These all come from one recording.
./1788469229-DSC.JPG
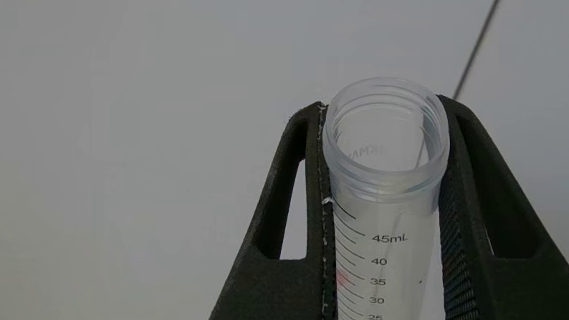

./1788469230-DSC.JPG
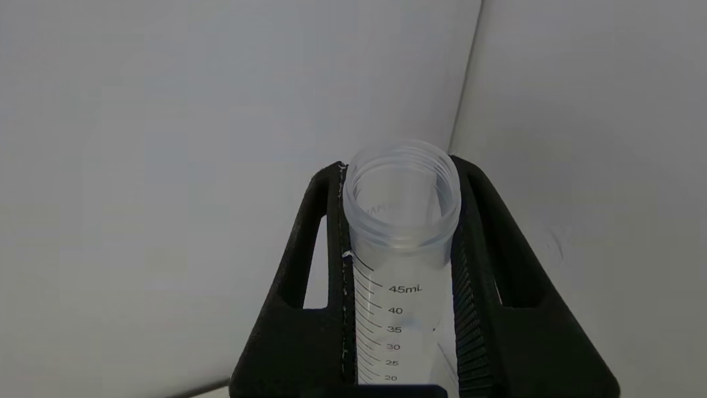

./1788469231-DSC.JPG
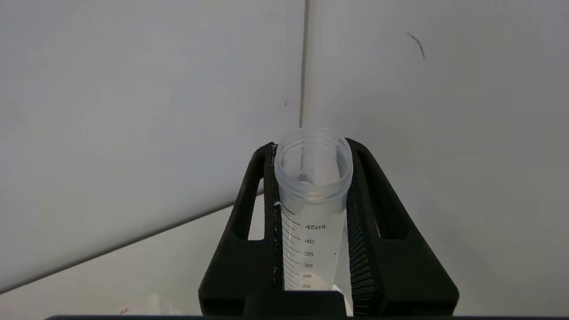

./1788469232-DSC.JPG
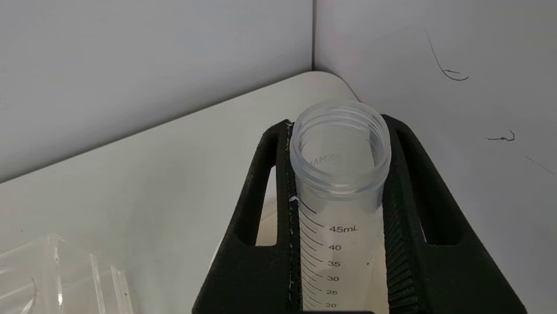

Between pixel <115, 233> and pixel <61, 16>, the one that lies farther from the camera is pixel <115, 233>.
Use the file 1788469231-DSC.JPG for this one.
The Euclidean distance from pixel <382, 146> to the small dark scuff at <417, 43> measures 3.1 in.
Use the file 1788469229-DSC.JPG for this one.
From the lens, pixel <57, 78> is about 13.6 in away.
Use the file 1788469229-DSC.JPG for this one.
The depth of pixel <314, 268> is 4.4 in.
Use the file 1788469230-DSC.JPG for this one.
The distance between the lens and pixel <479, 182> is 6.0 in.
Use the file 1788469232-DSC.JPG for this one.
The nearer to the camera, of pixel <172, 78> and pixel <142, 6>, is pixel <142, 6>.
